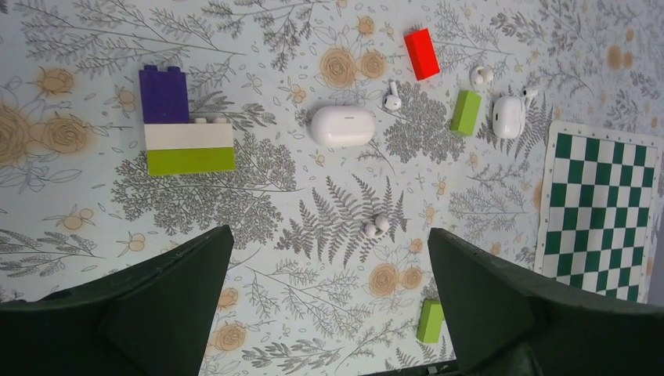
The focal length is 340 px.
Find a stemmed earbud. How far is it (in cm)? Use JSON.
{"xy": [392, 99], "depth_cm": 35.8}
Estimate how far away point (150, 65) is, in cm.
24.7
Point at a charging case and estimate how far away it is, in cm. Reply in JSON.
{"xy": [508, 117], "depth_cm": 41.7}
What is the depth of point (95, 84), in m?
0.257
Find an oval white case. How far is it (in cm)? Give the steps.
Pixel: (342, 126)
Endpoints: (310, 125), (375, 127)
Size in pixels = √((375 - 310)² + (127 - 125)²) = 65 px
Real size ≈ 6.7 cm
Distance = focal length · real size / size in pixels = 340 · 6.7 / 65 = 35.0 cm
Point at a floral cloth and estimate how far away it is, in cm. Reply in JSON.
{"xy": [94, 204], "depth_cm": 26.4}
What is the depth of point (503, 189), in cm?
45.9
